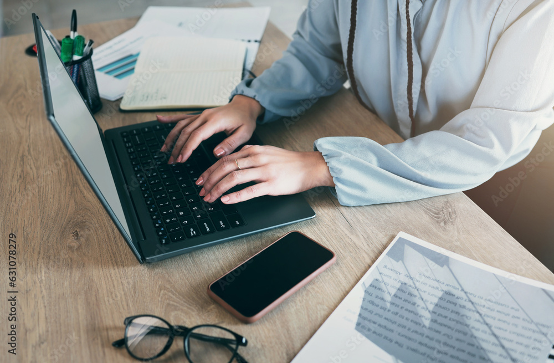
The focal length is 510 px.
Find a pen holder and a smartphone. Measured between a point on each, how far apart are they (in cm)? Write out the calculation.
Pen holder: pixel (85, 80), depth ≈ 81.8 cm
Smartphone: pixel (271, 276), depth ≈ 56.2 cm
Offset across the image ≈ 39.8 cm
Depth offset = 81.8 - 56.2 = 25.6 cm
Total distance = √(offset across the image² + depth offset²) = √(39.8² + 25.6²) = 47.3 cm
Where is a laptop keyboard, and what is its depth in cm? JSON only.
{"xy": [175, 188], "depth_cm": 67.7}
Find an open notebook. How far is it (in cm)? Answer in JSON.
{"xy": [184, 73], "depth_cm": 94.4}
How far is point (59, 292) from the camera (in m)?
0.558
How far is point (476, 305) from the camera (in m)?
0.546
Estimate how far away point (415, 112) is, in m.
0.843
